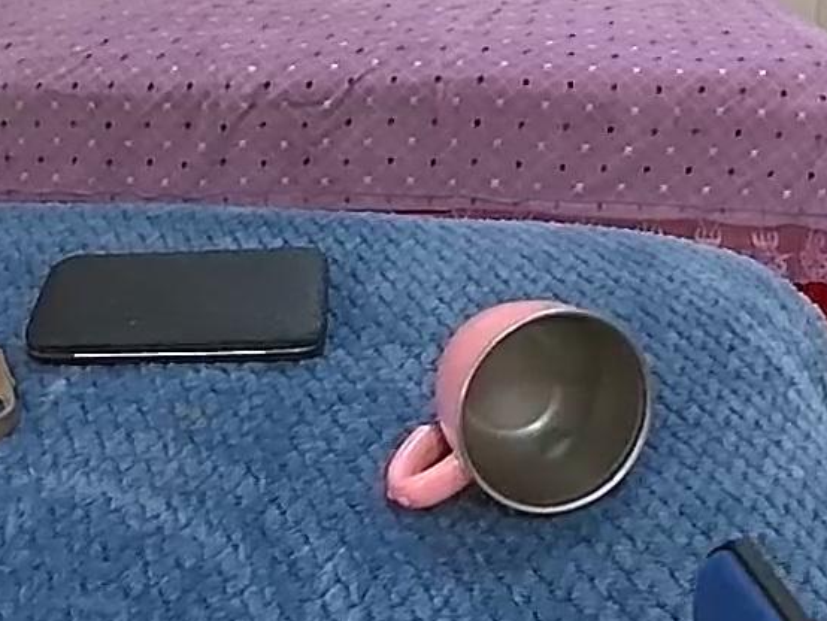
To drag the phone away from the centre of the photo, which way should it be pulled, right or left?
a. left
b. right
Answer:
a
Would a person facing the camera see the cup to the left of the phone?
a. yes
b. no
Answer:
a
Scanning the photo bottom row first and moving up, which gets encountered later, the cup or the phone?
a. the phone
b. the cup
Answer:
a
